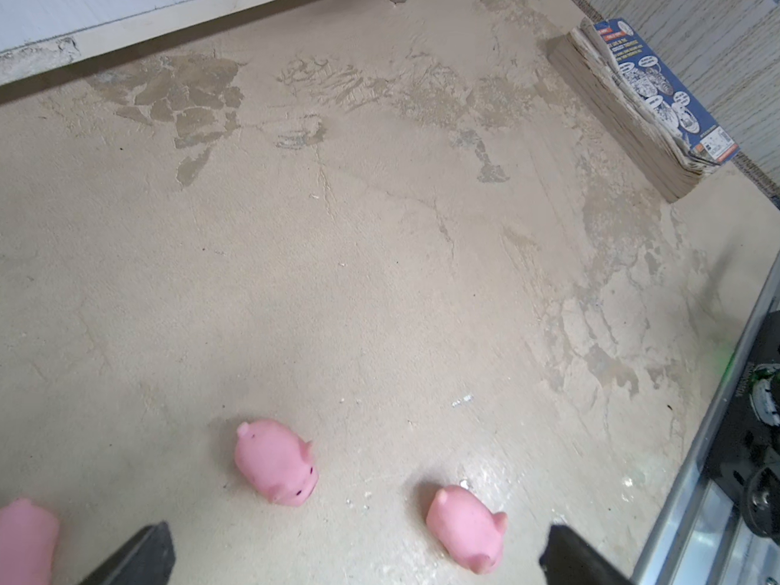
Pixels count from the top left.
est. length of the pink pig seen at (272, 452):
45 millimeters
